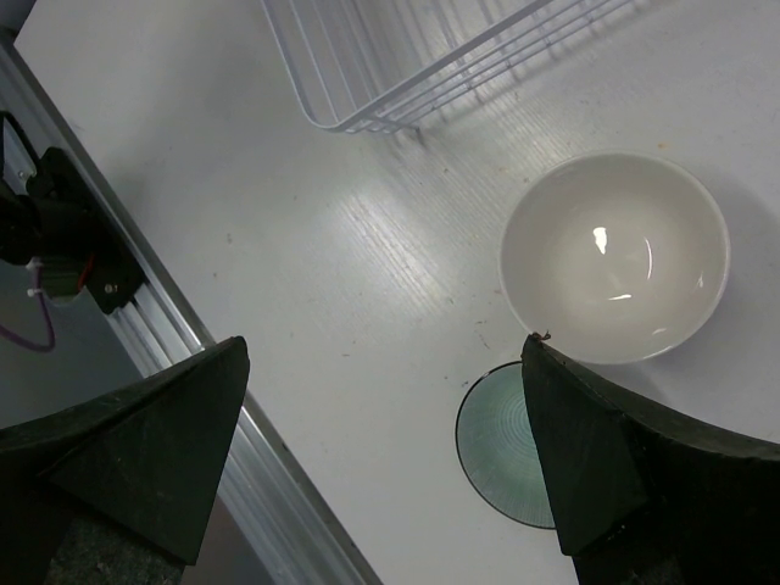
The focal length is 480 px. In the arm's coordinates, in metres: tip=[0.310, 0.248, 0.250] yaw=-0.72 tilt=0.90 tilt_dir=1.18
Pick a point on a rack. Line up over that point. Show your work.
Rack: pixel (374, 66)
Where the gripper would land: (512, 302)
Gap right in the picture ≈ -0.114 m
Gap up in the picture ≈ 0.194 m
Picture right, in the arm's axes = (cos(yaw), sin(yaw)) = (cos(-0.72), sin(-0.72)) = (0.752, -0.659)
Picture up, in the arm's axes = (-sin(yaw), cos(yaw)) = (0.659, 0.752)
Move = gap right * picture right + gap up * picture up = -0.114 * (0.752, -0.659) + 0.194 * (0.659, 0.752) = (0.042, 0.221) m
New position = tip + move = (0.310, 0.248) + (0.042, 0.221) = (0.352, 0.469) m
Length of the move = sqrt(0.042^2 + 0.221^2) = 0.225 m
Lined up before the move (within 0.02 m)? 0.225 >= 0.02, so no
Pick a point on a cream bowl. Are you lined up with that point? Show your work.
Cream bowl: pixel (616, 250)
Where the gripper would land: (512, 302)
Gap right in the picture ≈ 0.073 m
Gap up in the picture ≈ 0.038 m
Picture right, in the arm's axes = (cos(yaw), sin(yaw)) = (cos(-0.72), sin(-0.72)) = (0.752, -0.659)
Picture up, in the arm's axes = (-sin(yaw), cos(yaw)) = (0.659, 0.752)
Move = gap right * picture right + gap up * picture up = 0.073 * (0.752, -0.659) + 0.038 * (0.659, 0.752) = (0.080, -0.020) m
New position = tip + move = (0.310, 0.248) + (0.080, -0.020) = (0.390, 0.228) m
Length of the move = sqrt(0.080^2 + (-0.020)^2) = 0.082 m
Lined up (within 0.02 m)? 0.082 >= 0.02, so no
